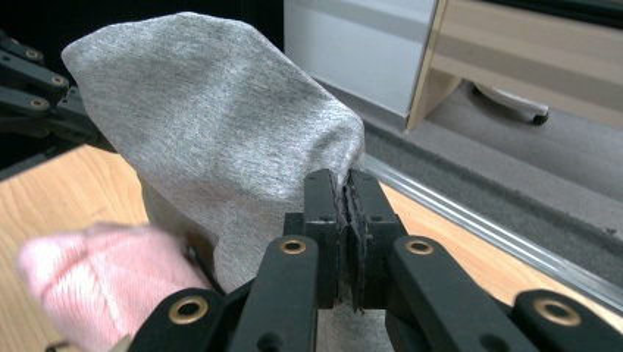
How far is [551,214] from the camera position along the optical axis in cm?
114.2

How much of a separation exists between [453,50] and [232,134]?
1.30m

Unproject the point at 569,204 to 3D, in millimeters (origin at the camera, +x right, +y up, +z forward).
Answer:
(958, -107, 1173)

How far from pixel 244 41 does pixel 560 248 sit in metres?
1.30

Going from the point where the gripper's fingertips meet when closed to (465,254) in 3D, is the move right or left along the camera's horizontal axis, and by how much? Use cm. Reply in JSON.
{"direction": "right", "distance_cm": 16.5}

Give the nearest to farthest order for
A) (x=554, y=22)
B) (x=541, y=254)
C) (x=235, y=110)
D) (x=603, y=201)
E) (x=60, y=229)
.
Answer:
(x=235, y=110), (x=60, y=229), (x=554, y=22), (x=541, y=254), (x=603, y=201)

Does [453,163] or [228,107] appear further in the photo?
[453,163]

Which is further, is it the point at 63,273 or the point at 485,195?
the point at 485,195

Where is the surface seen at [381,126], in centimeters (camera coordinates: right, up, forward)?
(33.5, 23.3, 152.1)

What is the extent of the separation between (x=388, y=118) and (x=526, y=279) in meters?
1.25

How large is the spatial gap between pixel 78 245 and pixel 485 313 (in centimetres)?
15.2

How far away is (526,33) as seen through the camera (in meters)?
1.01

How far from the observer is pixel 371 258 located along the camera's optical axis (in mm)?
76

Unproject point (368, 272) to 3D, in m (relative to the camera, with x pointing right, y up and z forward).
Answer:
(0.014, -0.023, 0.077)

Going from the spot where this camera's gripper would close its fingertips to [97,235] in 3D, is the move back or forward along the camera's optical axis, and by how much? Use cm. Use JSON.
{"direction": "forward", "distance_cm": 3.3}

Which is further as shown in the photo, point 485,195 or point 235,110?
point 485,195

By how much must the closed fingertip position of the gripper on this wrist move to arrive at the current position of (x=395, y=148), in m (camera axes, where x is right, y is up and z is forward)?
(0.367, 0.125, 1.297)

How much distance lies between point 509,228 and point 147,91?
1258 millimetres

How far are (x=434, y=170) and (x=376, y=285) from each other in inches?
52.14

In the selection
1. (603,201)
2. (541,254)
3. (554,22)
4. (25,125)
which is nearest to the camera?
(25,125)

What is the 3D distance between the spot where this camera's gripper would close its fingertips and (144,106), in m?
0.08

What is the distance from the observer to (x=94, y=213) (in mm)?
396

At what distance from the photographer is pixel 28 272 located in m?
0.12

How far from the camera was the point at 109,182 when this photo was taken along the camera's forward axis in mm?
434

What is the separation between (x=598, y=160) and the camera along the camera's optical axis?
4.402ft

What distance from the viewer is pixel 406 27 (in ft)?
4.03

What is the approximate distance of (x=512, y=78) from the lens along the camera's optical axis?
3.625 ft
